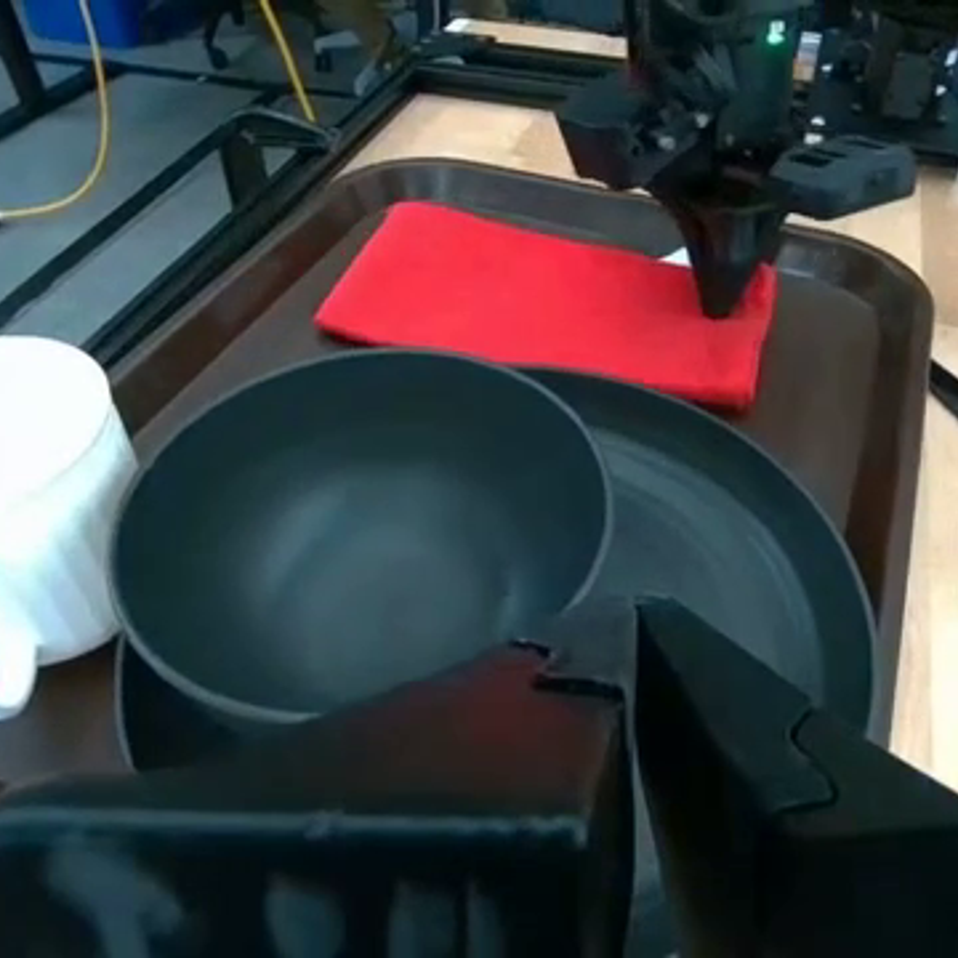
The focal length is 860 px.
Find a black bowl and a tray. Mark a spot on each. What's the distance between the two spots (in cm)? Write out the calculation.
Black bowl: at (365, 520), depth ~ 33.6 cm
Tray: at (831, 421), depth ~ 40.7 cm
Difference in the image plane ~ 21.1 cm
Depth difference = 40.7 - 33.6 = 7.1 cm
Straight-line distance = sqrt(difference in the image plane**2 + depth difference**2) = sqrt(21.1**2 + 7.1**2) = 22.3 cm
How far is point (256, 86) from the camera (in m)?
2.493
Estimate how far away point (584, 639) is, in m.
0.088
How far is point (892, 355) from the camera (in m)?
0.434
